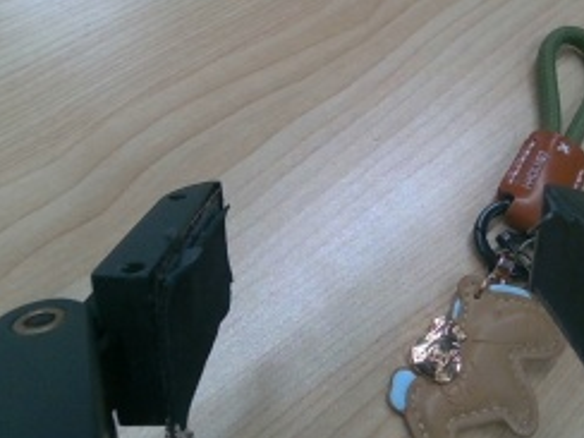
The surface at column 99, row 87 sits 20.4cm from the camera.
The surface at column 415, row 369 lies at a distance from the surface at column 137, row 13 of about 17.8cm.
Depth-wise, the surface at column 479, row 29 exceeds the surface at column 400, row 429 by 7.6cm.
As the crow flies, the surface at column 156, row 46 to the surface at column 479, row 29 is 13.7cm.
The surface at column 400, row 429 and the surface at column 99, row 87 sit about 16.1cm from each other.
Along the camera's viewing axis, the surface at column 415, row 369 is 15.2cm out.
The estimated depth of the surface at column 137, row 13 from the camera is 22.2cm.
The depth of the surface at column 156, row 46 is 21.4cm.
